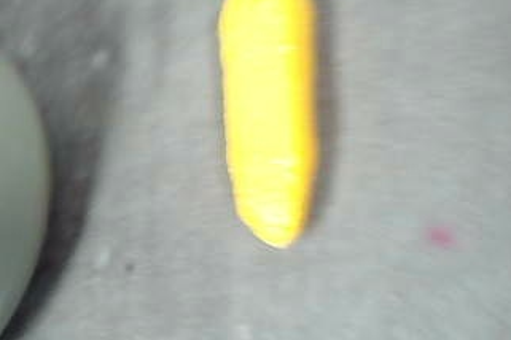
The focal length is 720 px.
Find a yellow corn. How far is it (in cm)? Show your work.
Location: (266, 18)
Opposite edges: (225, 110), (314, 107)
Apparent size = sqrt((314 - 225)^2 + (110 - 107)^2) = 89 px
Physical size: about 4.2 cm
Distance from the camera = focal length * physical size / apparent size = 720 * 4.2 / 89 = 34.0 cm
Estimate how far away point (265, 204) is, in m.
0.327
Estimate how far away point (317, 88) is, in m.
0.361
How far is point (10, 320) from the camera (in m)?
0.416
